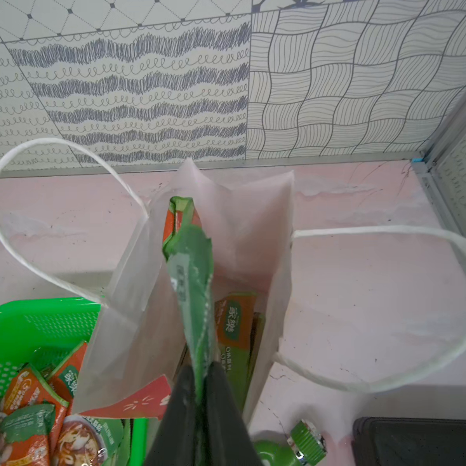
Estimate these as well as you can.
Aligning the fingers with the packet at [13, 442], as seen in the wrist camera, takes a vertical move of 25.9 cm down.
Measured sideways from the fingers, the position of the packet at [13, 442] is 21.8 cm to the left.
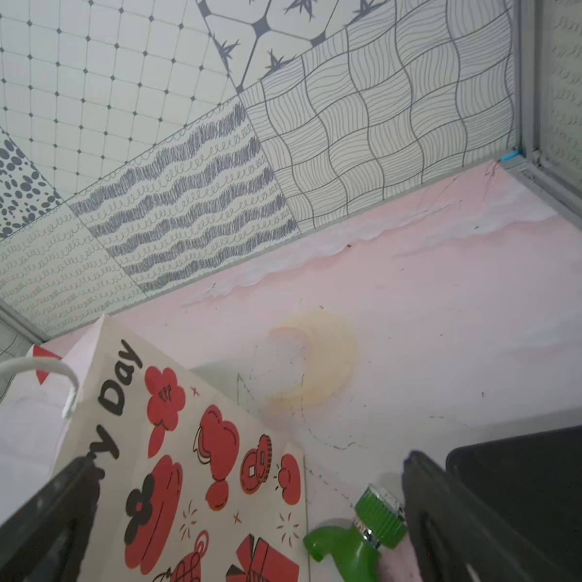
Aligning the fingers with the bag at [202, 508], as seen in the wrist camera, takes a vertical move of 14.3 cm down.
Measured sideways from the fingers, the position of the bag is 3.1 cm to the left.
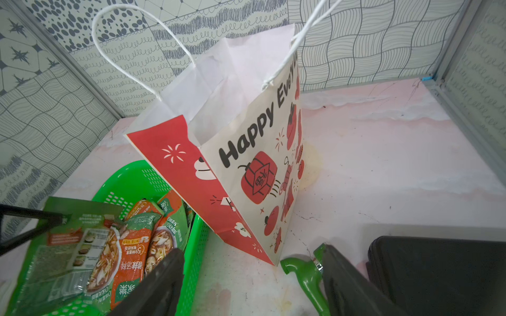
Aligning the fingers with the packet at [118, 271], as seen in the wrist camera, takes a vertical move of 20.2 cm down.
Measured sideways from the fingers, the position of the packet at [118, 271] is 21.8 cm to the left.
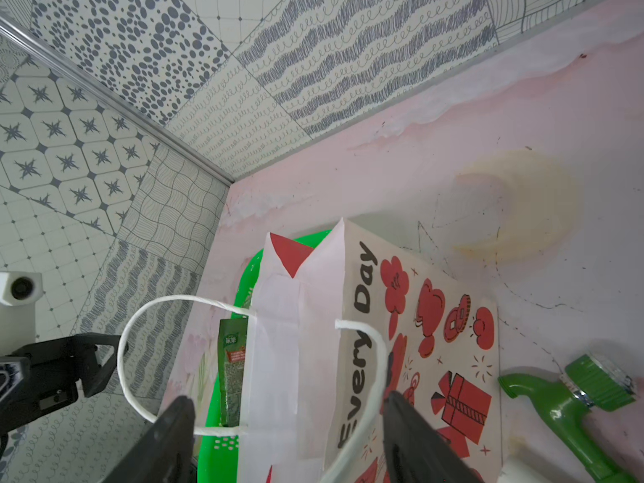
Measured sideways from the fingers, the position of the bag at [357, 279] is 4.3 cm to the right.
